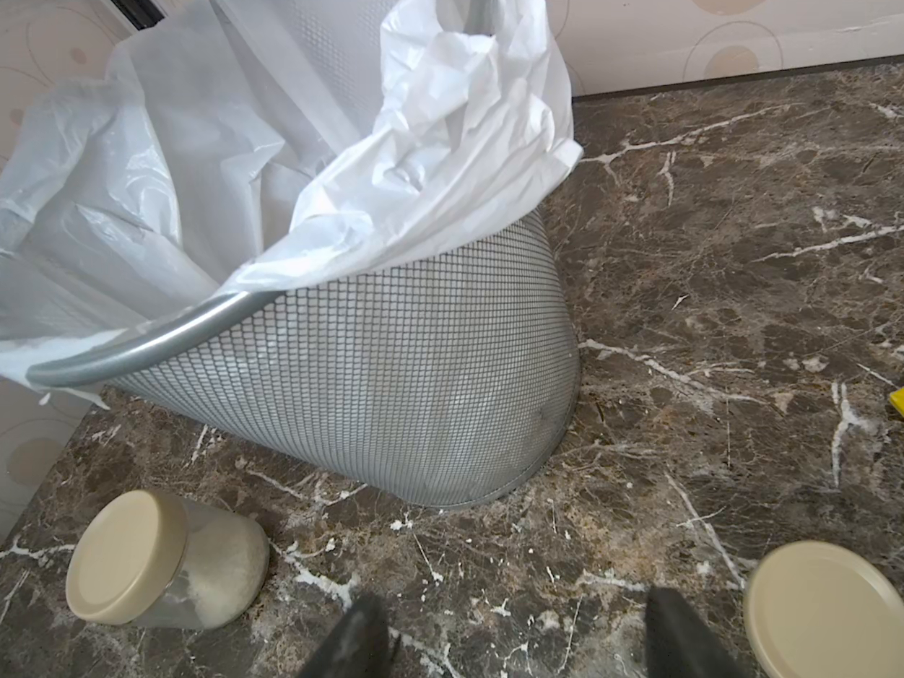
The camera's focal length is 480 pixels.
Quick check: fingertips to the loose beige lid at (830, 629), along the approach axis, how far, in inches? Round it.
Around 4 inches to go.

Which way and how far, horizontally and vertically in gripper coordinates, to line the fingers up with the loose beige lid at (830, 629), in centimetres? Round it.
The sideways and vertical offset from the gripper's axis to the loose beige lid at (830, 629) is 17 centimetres right and 17 centimetres down.

